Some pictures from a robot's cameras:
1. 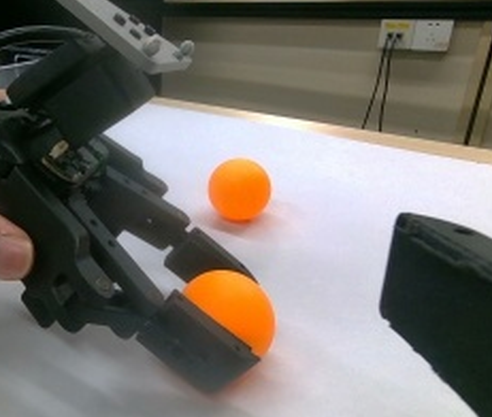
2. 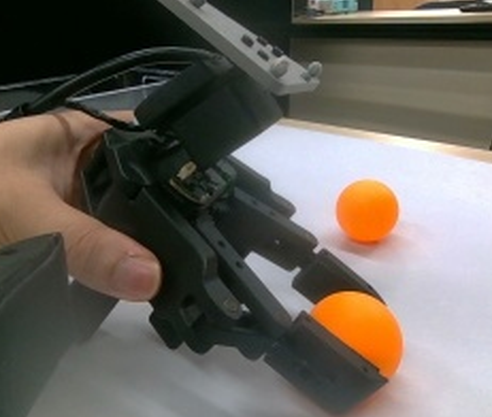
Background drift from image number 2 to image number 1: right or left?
left
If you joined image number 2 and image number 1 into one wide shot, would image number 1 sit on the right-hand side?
yes
